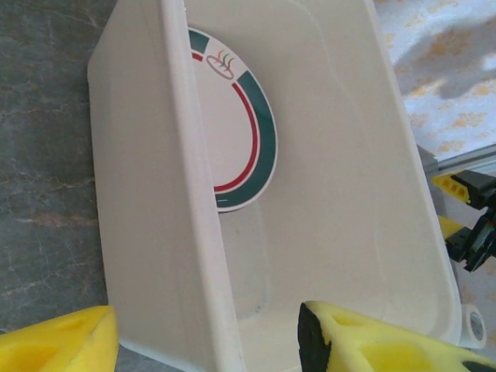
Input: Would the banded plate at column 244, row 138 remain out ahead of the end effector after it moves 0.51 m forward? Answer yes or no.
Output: No
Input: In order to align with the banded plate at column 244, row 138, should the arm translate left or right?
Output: Right
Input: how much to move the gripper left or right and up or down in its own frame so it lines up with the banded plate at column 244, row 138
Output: Right: 0.036 m, down: 0.050 m
